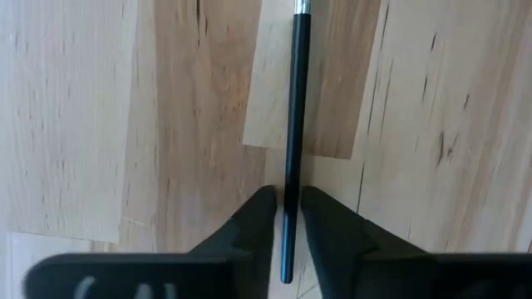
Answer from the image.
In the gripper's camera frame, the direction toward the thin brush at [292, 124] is up.
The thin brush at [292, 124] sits 4.0 in from the camera.
